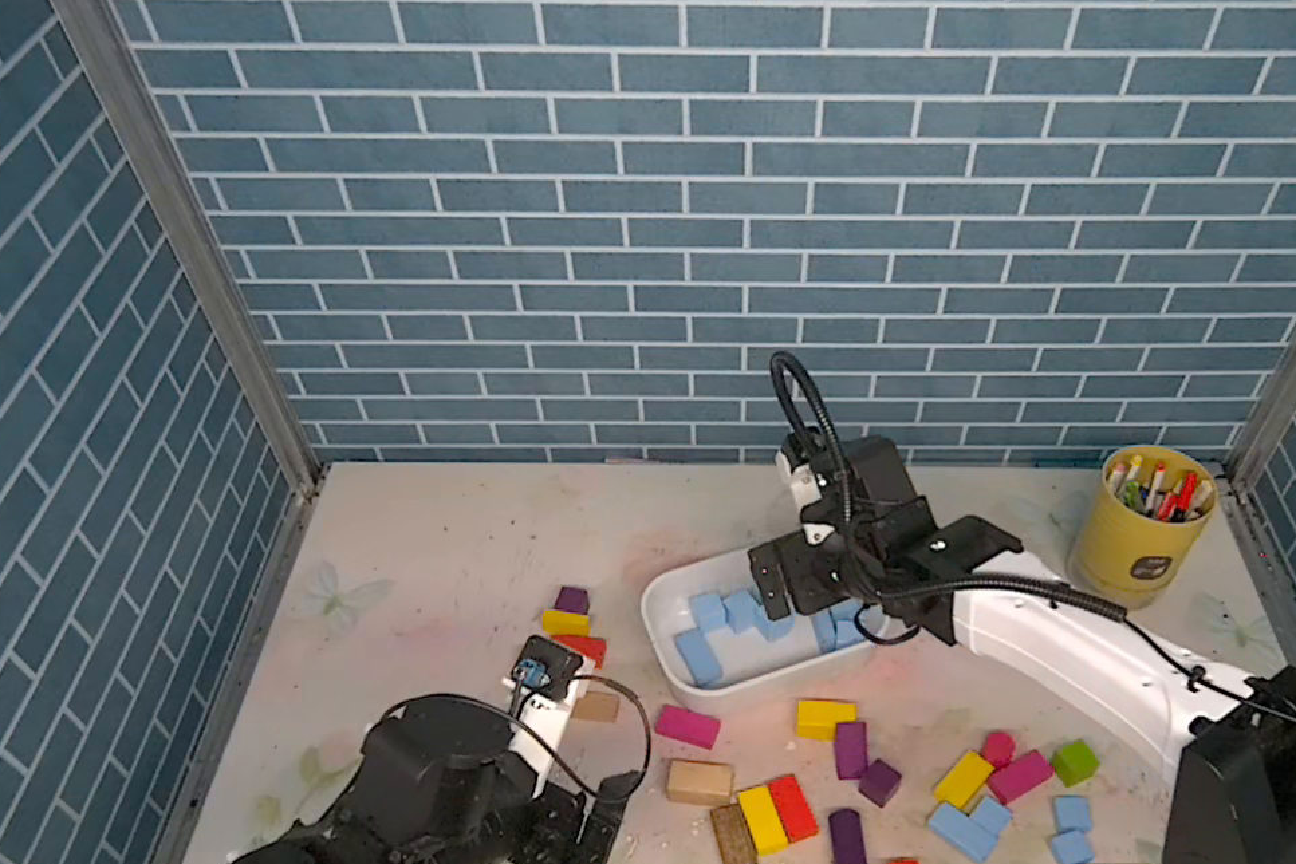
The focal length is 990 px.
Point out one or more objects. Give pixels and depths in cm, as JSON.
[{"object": "yellow block near tub", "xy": [815, 721], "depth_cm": 98.6}, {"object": "small purple cube", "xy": [879, 780], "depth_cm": 94.9}, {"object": "purple cylinder block", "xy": [846, 832], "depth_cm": 91.5}, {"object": "magenta rectangular block", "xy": [693, 728], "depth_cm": 100.1}, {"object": "dark wood block", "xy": [739, 852], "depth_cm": 90.5}, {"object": "yellow pen cup", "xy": [1151, 505], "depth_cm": 107.4}]
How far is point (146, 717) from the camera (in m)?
0.950
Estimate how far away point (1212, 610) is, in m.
1.112
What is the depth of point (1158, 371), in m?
1.162
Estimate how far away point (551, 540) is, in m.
1.165
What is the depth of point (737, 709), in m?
1.003
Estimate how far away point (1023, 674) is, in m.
0.628
